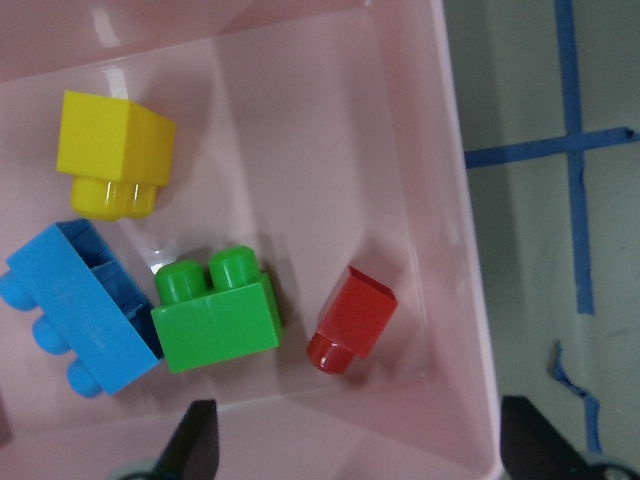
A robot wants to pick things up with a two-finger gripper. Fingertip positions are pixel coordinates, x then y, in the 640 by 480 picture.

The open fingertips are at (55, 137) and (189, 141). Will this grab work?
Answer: Yes

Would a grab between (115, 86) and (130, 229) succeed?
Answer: Yes

